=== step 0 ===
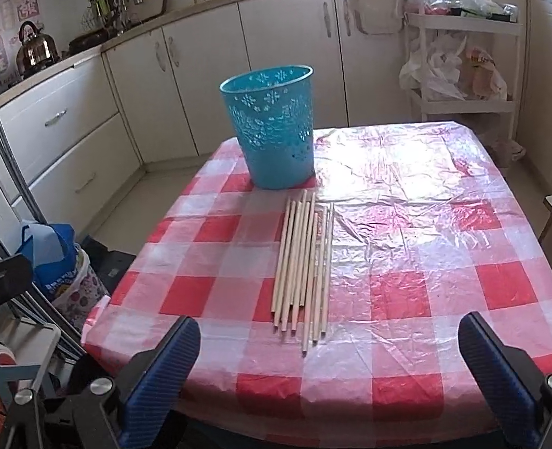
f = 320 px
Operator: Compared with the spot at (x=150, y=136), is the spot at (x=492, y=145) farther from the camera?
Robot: No.
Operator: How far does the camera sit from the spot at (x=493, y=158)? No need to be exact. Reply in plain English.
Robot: The spot at (x=493, y=158) is at a depth of 38 inches.
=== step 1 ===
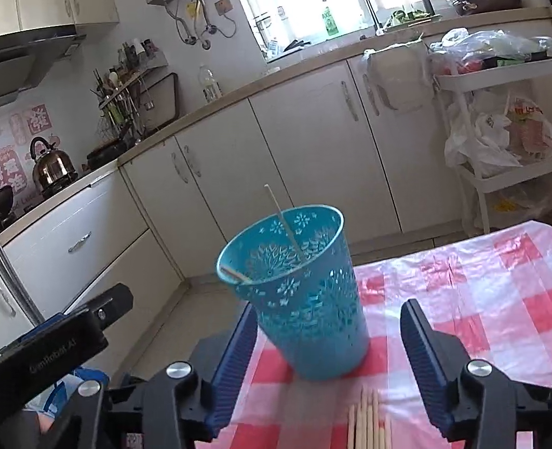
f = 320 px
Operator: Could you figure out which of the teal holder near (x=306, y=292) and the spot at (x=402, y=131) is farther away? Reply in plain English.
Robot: Of the teal holder near (x=306, y=292) and the spot at (x=402, y=131), the one sitting further away is the spot at (x=402, y=131).
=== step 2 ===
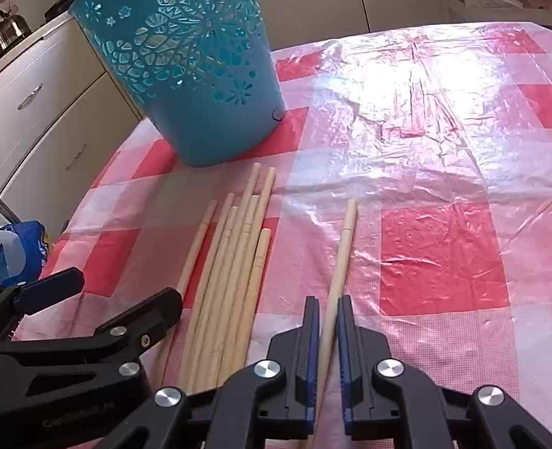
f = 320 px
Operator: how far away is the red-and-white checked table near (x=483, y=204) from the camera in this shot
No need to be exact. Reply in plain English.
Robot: Seen from the camera, the red-and-white checked table near (x=483, y=204) lies at a depth of 5 inches.
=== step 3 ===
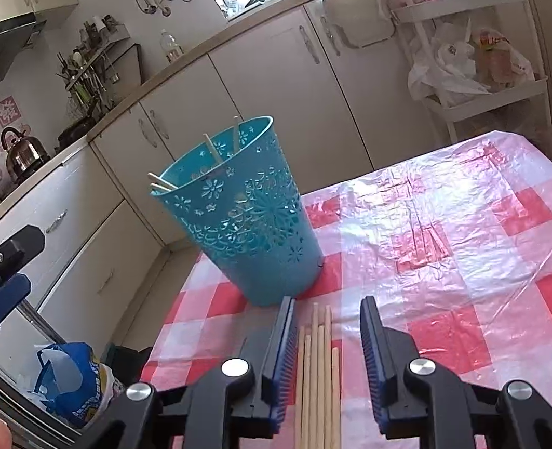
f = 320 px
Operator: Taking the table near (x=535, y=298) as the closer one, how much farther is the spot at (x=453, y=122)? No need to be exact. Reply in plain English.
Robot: From the viewpoint, the spot at (x=453, y=122) is farther than the table near (x=535, y=298) by approximately 22 inches.
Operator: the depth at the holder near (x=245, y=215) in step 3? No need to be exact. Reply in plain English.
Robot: From the look of it, the holder near (x=245, y=215) in step 3 is 10 inches from the camera.
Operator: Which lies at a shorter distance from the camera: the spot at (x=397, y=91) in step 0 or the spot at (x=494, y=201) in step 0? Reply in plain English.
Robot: Of the spot at (x=397, y=91) in step 0 and the spot at (x=494, y=201) in step 0, the lower depth value goes to the spot at (x=494, y=201) in step 0.
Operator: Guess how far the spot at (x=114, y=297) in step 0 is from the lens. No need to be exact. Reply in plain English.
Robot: The range from the camera to the spot at (x=114, y=297) in step 0 is 14 inches.
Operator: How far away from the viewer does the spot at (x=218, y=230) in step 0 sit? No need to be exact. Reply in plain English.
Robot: The z-distance from the camera to the spot at (x=218, y=230) in step 0 is 17 inches.
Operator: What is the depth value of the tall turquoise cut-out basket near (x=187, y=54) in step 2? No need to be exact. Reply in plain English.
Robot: Measured from the camera, the tall turquoise cut-out basket near (x=187, y=54) in step 2 is 7 inches away.
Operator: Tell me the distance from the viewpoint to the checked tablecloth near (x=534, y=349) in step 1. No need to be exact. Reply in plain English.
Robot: The camera sees the checked tablecloth near (x=534, y=349) in step 1 at a depth of 8 inches.
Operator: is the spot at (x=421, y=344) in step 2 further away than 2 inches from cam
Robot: Yes.
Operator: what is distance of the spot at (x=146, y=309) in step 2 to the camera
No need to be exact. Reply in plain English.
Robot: The spot at (x=146, y=309) in step 2 is at a depth of 5 inches.
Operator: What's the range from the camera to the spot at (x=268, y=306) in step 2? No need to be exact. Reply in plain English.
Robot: The spot at (x=268, y=306) in step 2 sits 6 inches from the camera.
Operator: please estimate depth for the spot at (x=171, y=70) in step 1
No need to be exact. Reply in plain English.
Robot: The spot at (x=171, y=70) in step 1 appears at a camera distance of 65 inches.
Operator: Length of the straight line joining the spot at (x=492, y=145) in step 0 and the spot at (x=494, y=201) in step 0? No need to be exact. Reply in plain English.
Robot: As the crow flies, the spot at (x=492, y=145) in step 0 to the spot at (x=494, y=201) in step 0 is 32 inches.
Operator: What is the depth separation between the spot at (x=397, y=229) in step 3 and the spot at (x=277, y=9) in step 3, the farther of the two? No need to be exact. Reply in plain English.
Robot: The camera's distance to the spot at (x=277, y=9) in step 3 is greater than its distance to the spot at (x=397, y=229) in step 3 by 22 inches.
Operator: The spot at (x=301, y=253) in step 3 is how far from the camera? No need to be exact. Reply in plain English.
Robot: The z-distance from the camera to the spot at (x=301, y=253) in step 3 is 12 inches.
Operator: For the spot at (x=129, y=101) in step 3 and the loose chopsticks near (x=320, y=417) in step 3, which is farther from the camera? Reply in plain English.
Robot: When the spot at (x=129, y=101) in step 3 and the loose chopsticks near (x=320, y=417) in step 3 are compared by camera distance, the farther is the spot at (x=129, y=101) in step 3.
